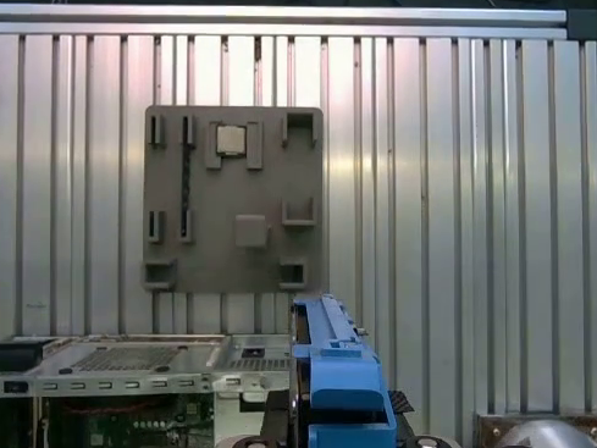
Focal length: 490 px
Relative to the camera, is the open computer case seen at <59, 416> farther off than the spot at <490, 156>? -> nope
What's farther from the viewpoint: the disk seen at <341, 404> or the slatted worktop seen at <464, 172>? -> slatted worktop
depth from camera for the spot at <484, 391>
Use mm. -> 573
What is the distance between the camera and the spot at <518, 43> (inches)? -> 23.4
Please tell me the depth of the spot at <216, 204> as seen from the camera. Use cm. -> 56.4
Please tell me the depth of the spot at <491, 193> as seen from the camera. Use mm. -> 582
